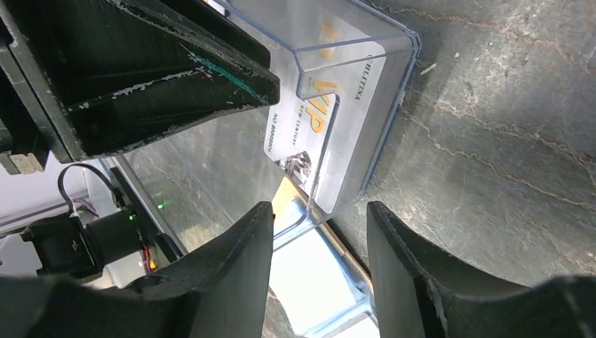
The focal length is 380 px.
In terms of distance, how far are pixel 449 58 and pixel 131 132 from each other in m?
0.125

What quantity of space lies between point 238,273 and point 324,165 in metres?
0.090

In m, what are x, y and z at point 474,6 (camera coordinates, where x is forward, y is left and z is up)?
(0.124, -0.060, 0.055)

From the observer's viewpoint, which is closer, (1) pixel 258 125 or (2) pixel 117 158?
(1) pixel 258 125

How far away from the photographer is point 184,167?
38.2cm

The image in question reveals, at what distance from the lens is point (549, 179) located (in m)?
0.123

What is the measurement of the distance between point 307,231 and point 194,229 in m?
0.218

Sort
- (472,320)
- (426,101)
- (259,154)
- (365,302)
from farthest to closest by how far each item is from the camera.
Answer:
(259,154) > (365,302) > (426,101) > (472,320)

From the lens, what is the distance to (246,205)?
0.999ft

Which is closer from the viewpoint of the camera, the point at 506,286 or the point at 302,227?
the point at 506,286

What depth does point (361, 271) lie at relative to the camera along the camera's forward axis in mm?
216

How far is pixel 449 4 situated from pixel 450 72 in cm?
2.4

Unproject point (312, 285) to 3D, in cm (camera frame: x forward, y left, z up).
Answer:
(25.6, -1.0, -7.7)

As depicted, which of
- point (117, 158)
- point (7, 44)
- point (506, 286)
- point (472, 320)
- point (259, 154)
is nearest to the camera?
point (472, 320)

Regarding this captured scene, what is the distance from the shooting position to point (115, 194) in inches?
23.03

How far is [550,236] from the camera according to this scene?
0.423 feet

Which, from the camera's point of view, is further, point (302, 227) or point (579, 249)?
point (302, 227)

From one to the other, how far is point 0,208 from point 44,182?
85 mm

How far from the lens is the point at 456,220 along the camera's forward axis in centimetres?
15.7

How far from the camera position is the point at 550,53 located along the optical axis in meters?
0.111

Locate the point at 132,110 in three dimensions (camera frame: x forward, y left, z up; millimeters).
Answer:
(152, 63, 22)

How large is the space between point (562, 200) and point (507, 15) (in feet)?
0.208

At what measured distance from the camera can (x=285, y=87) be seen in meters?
0.181
